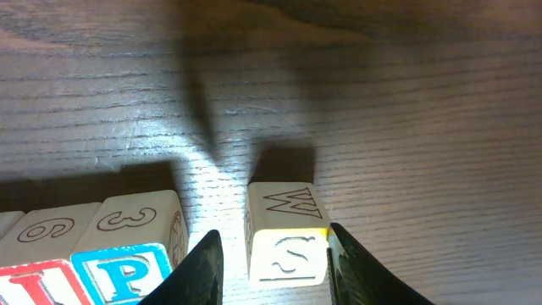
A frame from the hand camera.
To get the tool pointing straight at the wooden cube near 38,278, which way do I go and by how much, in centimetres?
left by 7.5 cm; down by 0.4 cm
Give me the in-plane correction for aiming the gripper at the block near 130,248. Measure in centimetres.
left by 4.5 cm; up by 0.5 cm
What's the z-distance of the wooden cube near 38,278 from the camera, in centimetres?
8.9 cm
